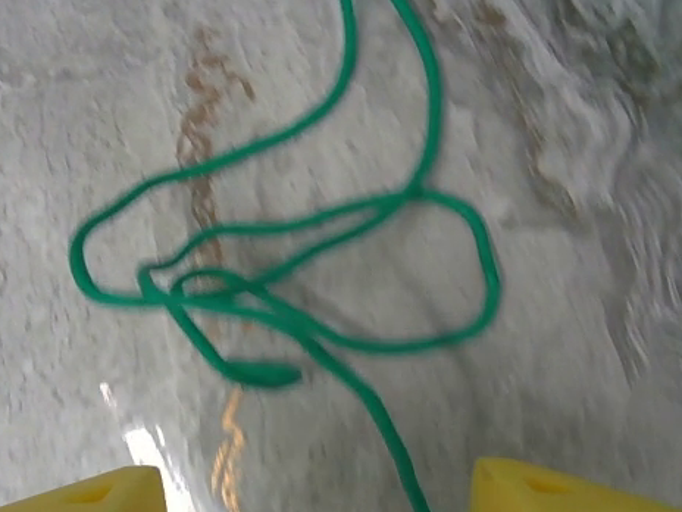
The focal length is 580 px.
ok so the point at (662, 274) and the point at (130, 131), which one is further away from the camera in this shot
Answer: point at (130, 131)
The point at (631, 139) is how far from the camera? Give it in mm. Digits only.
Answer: 129
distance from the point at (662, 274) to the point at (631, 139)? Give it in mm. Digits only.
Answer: 30
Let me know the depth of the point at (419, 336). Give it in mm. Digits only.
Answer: 127
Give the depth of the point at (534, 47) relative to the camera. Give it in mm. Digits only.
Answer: 137
